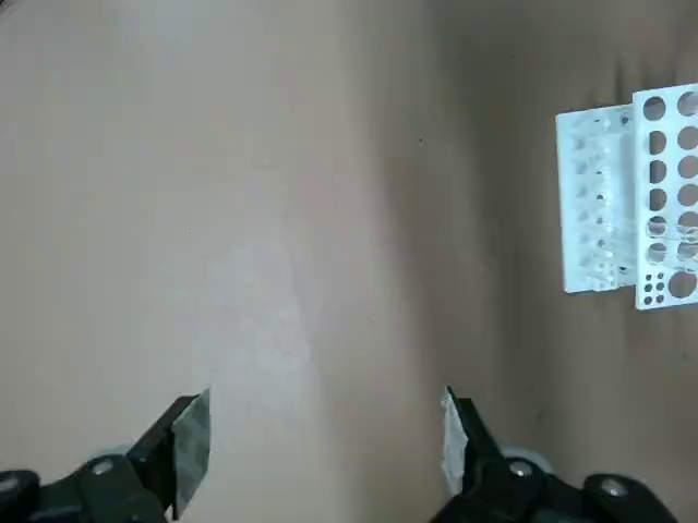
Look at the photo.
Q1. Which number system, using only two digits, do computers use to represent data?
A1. Binary

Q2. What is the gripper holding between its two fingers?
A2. Nothing

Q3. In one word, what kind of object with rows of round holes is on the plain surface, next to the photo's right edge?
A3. Rack

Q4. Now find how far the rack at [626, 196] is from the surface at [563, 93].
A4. Around 14.3 centimeters.

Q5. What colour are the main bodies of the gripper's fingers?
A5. Black

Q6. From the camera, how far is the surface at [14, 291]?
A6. Around 52.4 centimeters.

